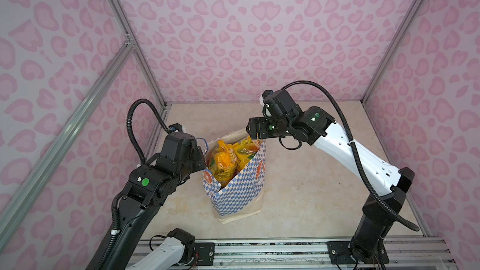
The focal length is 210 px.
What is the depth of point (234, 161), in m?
0.74
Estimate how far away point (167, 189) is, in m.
0.44
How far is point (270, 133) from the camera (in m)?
0.63
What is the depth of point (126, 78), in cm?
93.5
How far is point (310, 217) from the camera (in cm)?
83.4
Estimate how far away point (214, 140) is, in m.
0.75
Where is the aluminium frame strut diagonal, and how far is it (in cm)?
(100, 81), 75.0 cm
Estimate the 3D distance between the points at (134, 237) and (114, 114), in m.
0.62
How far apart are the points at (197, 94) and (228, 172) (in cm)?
64.6
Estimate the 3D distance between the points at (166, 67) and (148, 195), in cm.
82.0
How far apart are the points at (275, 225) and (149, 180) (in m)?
0.57
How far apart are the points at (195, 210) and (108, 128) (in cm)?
47.1
